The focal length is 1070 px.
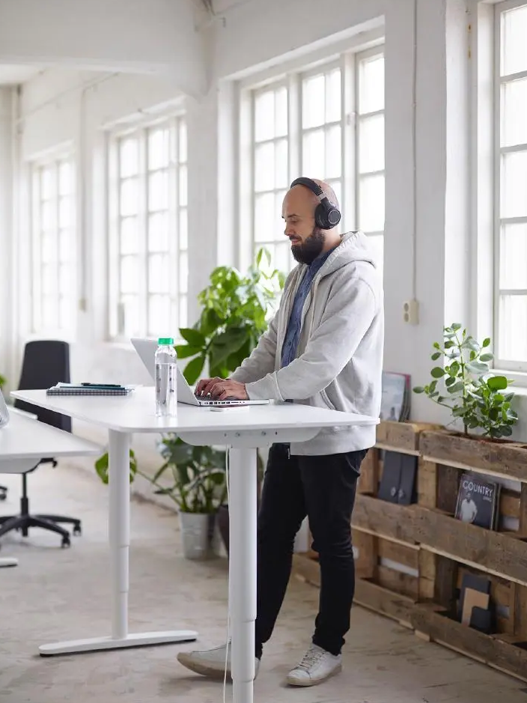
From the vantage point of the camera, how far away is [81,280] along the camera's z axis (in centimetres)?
807

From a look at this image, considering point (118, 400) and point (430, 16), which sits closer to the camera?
point (118, 400)

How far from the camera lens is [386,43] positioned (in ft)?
14.4

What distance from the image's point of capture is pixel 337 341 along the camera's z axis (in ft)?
10.4

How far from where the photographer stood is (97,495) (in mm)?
6955

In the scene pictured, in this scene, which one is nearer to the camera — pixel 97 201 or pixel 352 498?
pixel 352 498

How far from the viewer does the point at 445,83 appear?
4.05 m

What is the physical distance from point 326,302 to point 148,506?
11.8ft

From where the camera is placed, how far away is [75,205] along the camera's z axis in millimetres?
8137

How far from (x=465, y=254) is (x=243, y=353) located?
1228 mm

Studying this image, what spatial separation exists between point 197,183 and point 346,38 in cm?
154

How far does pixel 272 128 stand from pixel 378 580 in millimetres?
2510

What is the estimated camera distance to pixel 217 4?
577 centimetres

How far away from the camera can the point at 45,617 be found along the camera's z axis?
4.29 m

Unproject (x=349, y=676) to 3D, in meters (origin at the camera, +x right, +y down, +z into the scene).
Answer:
(0.29, 1.09, 3.58)

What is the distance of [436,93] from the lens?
13.5 ft

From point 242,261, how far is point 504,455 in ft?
8.51

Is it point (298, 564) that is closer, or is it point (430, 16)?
point (430, 16)

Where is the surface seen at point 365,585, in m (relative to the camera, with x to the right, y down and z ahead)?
(0.42, 0.96, 4.39)

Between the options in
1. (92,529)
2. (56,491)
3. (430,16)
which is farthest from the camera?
(56,491)

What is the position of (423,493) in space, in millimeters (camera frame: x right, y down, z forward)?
(614, 547, 4111)

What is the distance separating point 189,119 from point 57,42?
3.18 feet

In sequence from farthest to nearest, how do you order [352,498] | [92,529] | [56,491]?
[56,491], [92,529], [352,498]
